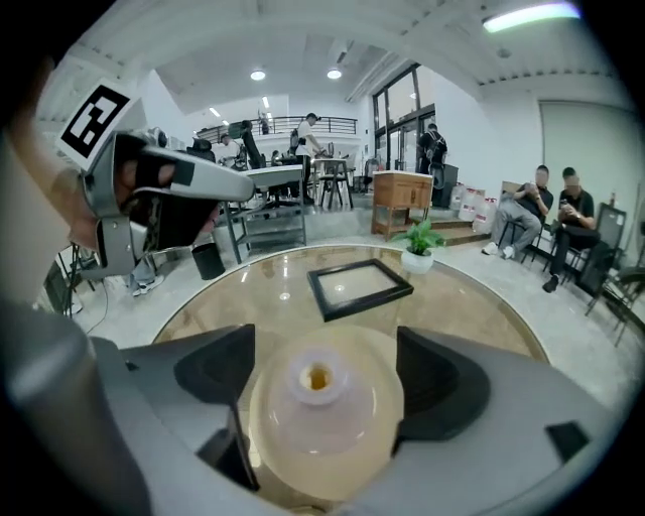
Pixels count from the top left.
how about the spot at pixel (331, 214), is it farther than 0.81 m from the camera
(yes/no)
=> yes
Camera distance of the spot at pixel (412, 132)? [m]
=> 3.50 m
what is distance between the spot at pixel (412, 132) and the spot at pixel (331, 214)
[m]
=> 4.58 m
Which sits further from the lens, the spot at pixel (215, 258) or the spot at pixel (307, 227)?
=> the spot at pixel (307, 227)
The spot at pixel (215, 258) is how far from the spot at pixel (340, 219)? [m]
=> 1.39 m
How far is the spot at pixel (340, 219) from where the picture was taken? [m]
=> 1.79 m
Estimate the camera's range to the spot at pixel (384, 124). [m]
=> 4.55 m
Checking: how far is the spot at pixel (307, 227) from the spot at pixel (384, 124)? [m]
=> 6.04 m
